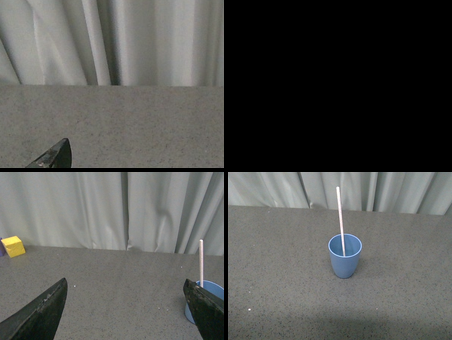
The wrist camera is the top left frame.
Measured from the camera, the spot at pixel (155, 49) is 685 mm away.
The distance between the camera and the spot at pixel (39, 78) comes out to 736 mm.
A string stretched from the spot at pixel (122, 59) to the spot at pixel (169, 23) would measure 129 mm.
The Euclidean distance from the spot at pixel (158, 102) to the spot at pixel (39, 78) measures 295 mm.
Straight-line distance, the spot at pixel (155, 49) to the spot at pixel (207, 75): 134 mm.
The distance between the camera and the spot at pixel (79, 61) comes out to 687 mm.
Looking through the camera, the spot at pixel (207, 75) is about 679 mm away.
